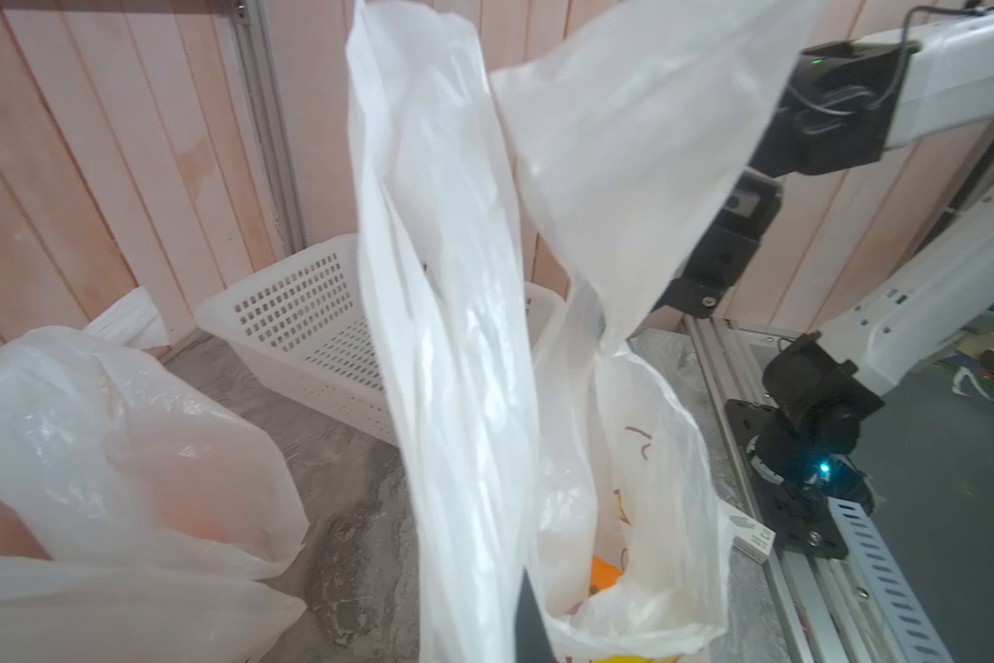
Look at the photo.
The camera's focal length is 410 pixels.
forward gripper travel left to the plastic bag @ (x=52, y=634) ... 41 mm
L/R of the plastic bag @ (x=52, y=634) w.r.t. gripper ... left
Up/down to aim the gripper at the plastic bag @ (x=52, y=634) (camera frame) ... down
